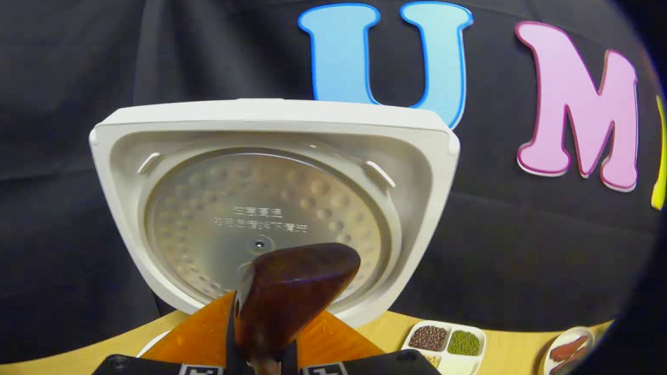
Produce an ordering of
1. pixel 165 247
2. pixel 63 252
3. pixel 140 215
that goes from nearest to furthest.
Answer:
pixel 140 215 < pixel 165 247 < pixel 63 252

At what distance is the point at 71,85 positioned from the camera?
407 mm

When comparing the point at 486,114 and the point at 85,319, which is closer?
the point at 486,114

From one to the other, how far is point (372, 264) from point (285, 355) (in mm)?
135

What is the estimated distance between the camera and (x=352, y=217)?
18.5cm

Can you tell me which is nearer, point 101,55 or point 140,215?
point 140,215

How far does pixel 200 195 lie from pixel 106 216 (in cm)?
63.9

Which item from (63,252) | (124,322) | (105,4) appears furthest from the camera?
(124,322)

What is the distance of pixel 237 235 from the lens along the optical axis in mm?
192

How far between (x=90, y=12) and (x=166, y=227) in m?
0.770

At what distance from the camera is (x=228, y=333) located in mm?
89

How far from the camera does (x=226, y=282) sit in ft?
0.707

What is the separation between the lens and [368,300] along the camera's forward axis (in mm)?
221

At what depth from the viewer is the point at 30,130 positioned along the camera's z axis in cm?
40.3

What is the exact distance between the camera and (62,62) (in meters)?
0.366

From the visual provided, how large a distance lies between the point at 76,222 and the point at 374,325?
0.850m

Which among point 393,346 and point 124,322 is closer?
point 393,346

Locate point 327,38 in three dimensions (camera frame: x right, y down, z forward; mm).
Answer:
(5, -304, 438)

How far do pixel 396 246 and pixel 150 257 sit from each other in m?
0.206

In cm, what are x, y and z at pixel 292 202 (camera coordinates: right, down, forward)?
(-2.6, 1.1, 17.9)

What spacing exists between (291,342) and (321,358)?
1.5 centimetres

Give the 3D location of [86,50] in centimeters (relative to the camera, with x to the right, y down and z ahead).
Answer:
(-61.2, -41.1, 40.4)

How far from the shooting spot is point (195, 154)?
0.155 metres
